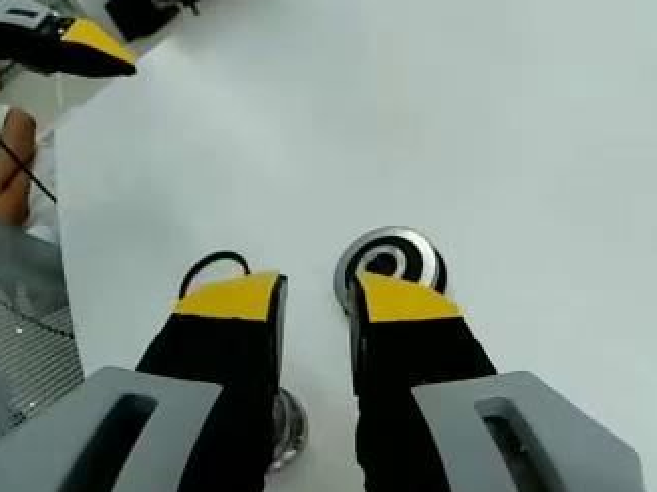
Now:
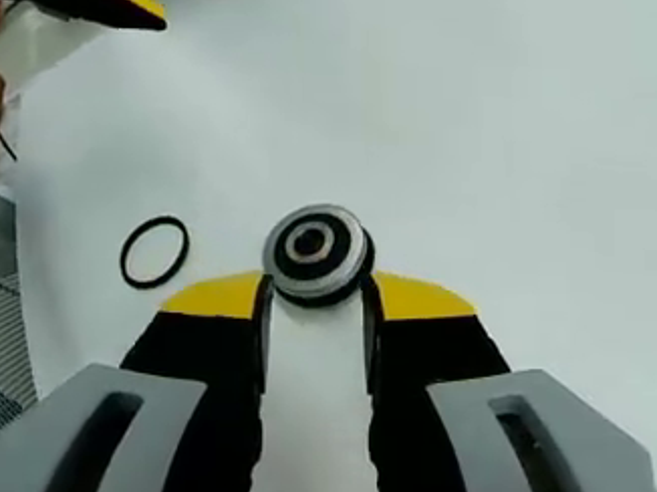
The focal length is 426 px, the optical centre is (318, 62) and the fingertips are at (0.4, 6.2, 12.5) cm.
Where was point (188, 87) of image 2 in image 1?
[222, 114]
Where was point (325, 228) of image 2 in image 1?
[390, 250]
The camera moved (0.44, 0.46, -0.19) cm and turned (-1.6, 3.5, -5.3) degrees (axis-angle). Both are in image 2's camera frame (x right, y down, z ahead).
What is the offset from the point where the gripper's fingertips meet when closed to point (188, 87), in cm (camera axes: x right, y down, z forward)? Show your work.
In image 1: (222, 114)
Lens distortion: small
With the camera's turn undone = (222, 114) rotated by (1.6, -3.5, 5.3) degrees = (191, 92)
Shift in y = 92 − 87 = 5 px, too small to triangulate
Estimated depth ≈ 33.1 cm
Right of the camera ≈ -10.5 cm
Down from the camera ≈ 2.0 cm
Offset = (right, down, depth) − fingertips = (-10.5, 2.0, 33.1) − (0.4, 6.2, 12.5) = (-10.9, -4.2, 20.6) cm
Between the fingers? no
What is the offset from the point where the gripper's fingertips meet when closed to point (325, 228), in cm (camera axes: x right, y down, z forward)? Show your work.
In image 1: (390, 250)
Lens distortion: too large to triangulate
Estimated depth ≈ 15.8 cm
Right of the camera ≈ 0.3 cm
Down from the camera ≈ 6.5 cm
Offset = (right, down, depth) − fingertips = (0.3, 6.5, 15.8) − (0.4, 6.2, 12.5) = (-0.1, 0.3, 3.3) cm
Between the fingers? no
